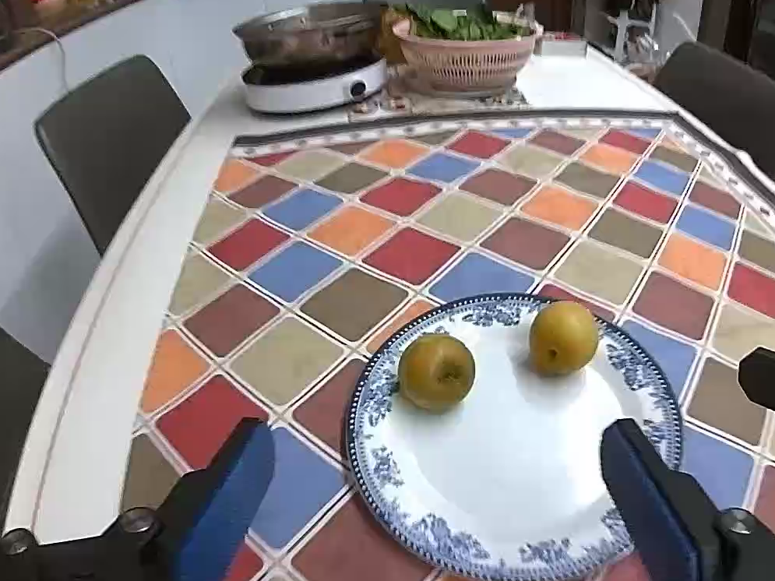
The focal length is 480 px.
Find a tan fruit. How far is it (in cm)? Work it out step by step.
Location: (565, 331)
Endpoints: (564, 301), (564, 374)
Span in the image = 374 - 301 = 73 px
True span ≈ 5.0 cm
Distance = focal length * true span / span in the image = 480 * 5.0 / 73 = 32.9 cm
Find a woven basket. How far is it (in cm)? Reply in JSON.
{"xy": [449, 64], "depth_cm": 67.3}
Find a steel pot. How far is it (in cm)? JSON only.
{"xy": [327, 32], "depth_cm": 60.9}
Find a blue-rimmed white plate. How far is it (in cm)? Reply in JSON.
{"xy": [491, 489], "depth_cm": 27.0}
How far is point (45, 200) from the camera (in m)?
0.837
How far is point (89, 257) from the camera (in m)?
1.034
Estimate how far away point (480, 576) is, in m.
0.221
